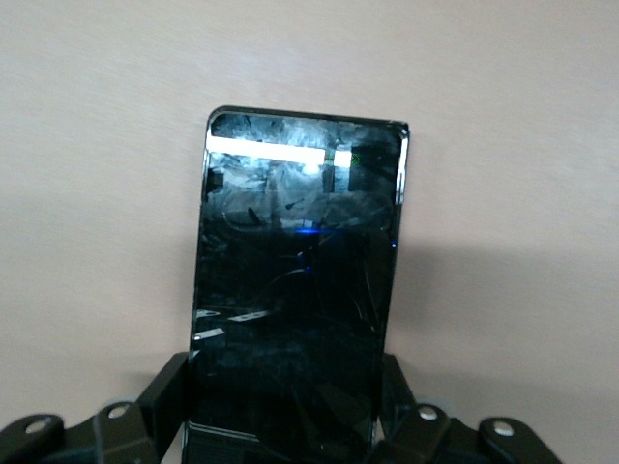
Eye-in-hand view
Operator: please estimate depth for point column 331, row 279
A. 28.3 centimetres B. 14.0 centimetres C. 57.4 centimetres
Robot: B.
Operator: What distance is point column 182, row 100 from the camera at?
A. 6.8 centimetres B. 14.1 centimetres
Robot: B.
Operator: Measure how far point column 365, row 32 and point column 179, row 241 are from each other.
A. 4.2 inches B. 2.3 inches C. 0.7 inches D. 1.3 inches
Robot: A.
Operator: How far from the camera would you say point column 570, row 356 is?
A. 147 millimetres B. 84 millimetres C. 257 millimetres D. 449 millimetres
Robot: A.
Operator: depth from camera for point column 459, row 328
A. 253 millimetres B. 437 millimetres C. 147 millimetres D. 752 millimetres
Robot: C.
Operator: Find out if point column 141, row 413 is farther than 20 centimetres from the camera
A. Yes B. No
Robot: B.
